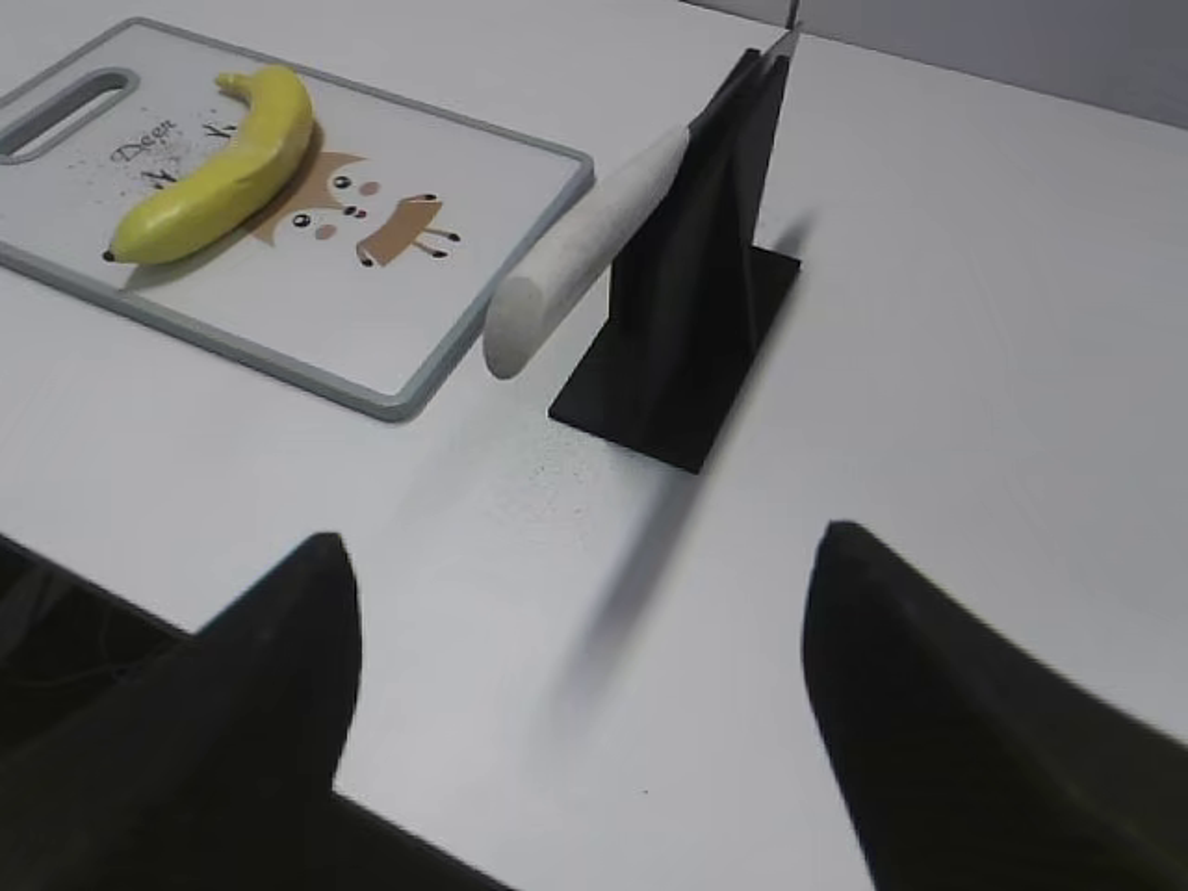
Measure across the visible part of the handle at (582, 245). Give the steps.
Actual size ≈ 2.2 cm
Edge pixels: (555, 223), (606, 266)
Size in the image = √((606 - 555)² + (266 - 223)²) = 67 px
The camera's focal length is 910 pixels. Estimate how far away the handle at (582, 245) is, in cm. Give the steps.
Depth = focal length · actual size / size in the image = 910 · 2.2 / 67 = 29.9 cm
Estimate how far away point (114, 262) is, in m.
0.491
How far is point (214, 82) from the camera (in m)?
0.596
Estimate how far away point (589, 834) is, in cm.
32.5
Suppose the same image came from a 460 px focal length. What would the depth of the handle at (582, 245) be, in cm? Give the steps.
Depth = focal length · actual size / size in the image = 460 · 2.2 / 67 = 15.1 cm
